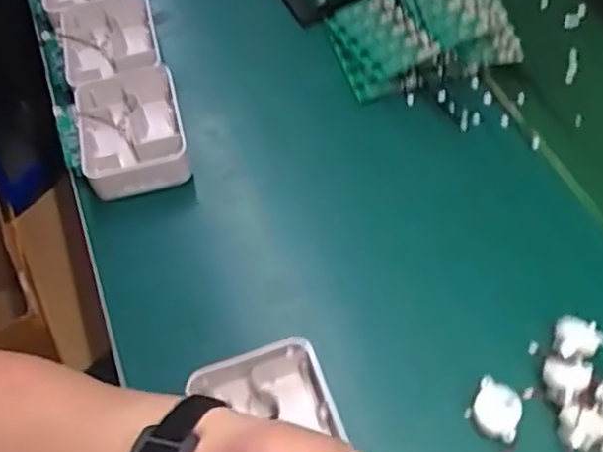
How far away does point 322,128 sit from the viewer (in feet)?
2.423

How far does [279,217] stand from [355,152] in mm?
114

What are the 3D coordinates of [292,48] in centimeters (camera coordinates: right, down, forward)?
(-1.0, -20.0, 76.2)

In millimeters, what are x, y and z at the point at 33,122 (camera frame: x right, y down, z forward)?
(-592, -227, 1467)

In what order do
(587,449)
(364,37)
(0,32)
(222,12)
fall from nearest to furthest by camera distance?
(587,449) < (364,37) < (222,12) < (0,32)

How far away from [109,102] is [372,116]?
0.901 feet

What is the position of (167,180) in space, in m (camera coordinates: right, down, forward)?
(-0.128, -0.044, 0.638)

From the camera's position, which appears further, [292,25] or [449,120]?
[292,25]

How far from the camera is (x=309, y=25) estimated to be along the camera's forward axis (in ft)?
2.481

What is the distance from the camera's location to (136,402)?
366mm

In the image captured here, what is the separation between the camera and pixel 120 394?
37.7 cm

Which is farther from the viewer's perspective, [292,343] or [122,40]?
[122,40]

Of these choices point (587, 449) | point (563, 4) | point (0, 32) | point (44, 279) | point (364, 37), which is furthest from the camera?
point (44, 279)

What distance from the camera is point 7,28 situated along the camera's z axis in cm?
107.4

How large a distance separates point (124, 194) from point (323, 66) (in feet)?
0.858

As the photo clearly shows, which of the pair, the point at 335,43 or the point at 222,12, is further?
the point at 222,12

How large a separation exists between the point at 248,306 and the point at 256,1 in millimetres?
368

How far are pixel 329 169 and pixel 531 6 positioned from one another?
257mm

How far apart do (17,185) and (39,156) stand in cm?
9.9

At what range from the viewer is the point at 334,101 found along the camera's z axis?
0.733m

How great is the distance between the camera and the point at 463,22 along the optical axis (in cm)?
71.6

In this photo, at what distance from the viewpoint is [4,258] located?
3.952 feet

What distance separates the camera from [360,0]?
2.481ft
